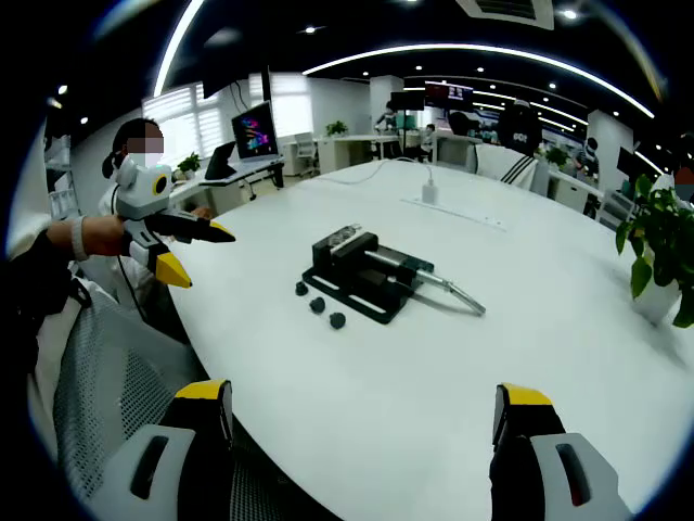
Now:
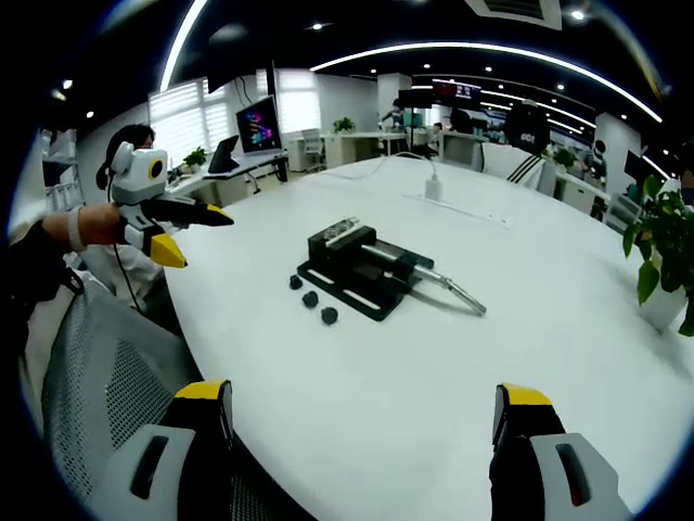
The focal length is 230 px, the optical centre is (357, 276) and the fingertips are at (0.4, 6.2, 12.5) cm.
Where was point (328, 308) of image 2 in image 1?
[336, 313]
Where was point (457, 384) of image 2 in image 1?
[460, 382]
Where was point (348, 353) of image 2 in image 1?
[353, 356]
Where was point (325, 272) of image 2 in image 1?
[331, 279]
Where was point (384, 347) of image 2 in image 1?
[388, 350]
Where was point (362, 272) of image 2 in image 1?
[367, 278]
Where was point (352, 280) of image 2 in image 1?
[358, 285]
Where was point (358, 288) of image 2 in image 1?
[363, 293]
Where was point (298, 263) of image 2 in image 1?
[303, 269]
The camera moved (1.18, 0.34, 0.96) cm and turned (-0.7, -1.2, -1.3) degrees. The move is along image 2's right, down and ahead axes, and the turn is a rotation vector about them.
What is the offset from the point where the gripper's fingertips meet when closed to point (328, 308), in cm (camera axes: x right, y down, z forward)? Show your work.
In image 1: (336, 313)
Lens distortion: small
Corrected for the turn = (336, 313) rotated by (0.7, 1.2, 1.3) degrees = (340, 310)
Parallax in x = 340 − 328 = 12 px
Pixels from centre = 340 − 357 = -17 px
Depth = (focal length × move right − pixels from centre × move ahead) ÷ parallax = (230 × 1.18 − (-17) × 0.96) ÷ 12 = (271.4 − (-16.32)) ÷ 12 = 287.72 ÷ 12 = 24.0 cm
Right of the camera = (x − centre x) × depth ÷ focal length = (328 − 357) × 24.0 ÷ 230 = -3.0 cm
Down from the camera = (y − centre y) × depth ÷ focal length = (308 − 276) × 24.0 ÷ 230 = 3.3 cm
From the fingertips = (right, down, depth) − fingertips = (-3.0, 3.3, 24.0) − (0.4, 6.2, 12.5) = (-3.4, -2.9, 11.5) cm
Between the fingers? no
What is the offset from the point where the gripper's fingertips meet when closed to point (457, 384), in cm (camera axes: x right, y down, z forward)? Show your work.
In image 1: (460, 382)
Lens distortion: too large to triangulate
Depth ≈ 18.1 cm
Right of the camera ≈ 9.1 cm
Down from the camera ≈ 9.9 cm
From the fingertips = (right, down, depth) − fingertips = (9.1, 9.9, 18.1) − (0.4, 6.2, 12.5) = (8.7, 3.7, 5.6) cm
Between the fingers? no
